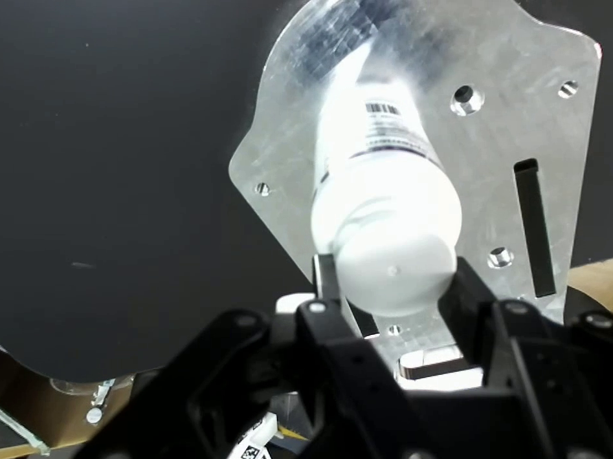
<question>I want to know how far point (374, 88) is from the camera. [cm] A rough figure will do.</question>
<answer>23 centimetres.</answer>
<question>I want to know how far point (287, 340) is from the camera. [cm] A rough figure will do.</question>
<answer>12 centimetres.</answer>
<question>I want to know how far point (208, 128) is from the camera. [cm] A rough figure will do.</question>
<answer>27 centimetres.</answer>
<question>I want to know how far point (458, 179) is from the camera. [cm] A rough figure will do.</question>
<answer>26 centimetres.</answer>
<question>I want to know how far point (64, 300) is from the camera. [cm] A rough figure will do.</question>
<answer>35 centimetres.</answer>
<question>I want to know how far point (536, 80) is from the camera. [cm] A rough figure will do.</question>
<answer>23 centimetres.</answer>
